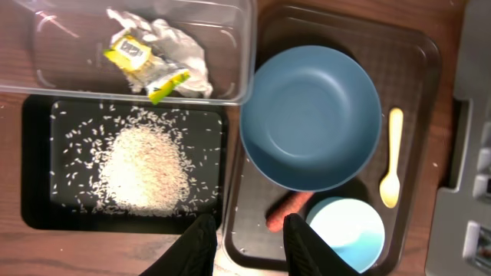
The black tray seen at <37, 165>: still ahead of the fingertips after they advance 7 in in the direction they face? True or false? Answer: True.
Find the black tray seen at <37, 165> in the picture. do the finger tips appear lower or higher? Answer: Lower.
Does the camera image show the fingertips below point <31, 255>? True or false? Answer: False.
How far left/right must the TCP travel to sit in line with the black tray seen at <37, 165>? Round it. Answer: Left 12 in.
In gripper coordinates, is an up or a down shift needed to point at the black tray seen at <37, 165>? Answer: Down.
